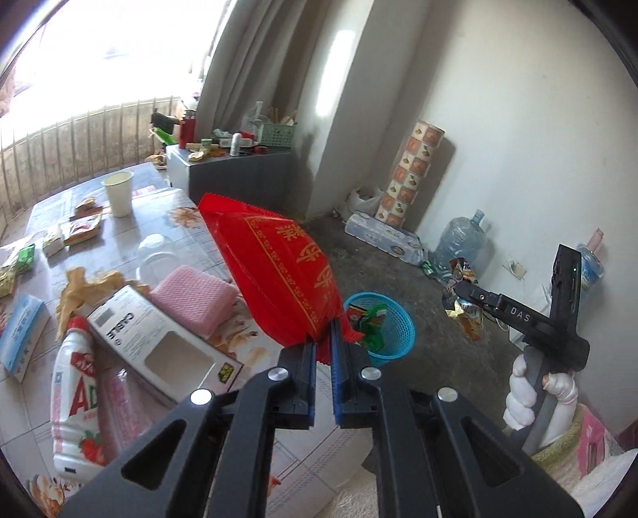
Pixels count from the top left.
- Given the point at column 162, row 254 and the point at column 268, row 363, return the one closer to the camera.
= point at column 268, row 363
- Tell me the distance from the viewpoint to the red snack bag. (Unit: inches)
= 4
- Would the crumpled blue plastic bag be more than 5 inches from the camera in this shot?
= can't see any crumpled blue plastic bag
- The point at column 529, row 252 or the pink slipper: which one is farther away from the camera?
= not found
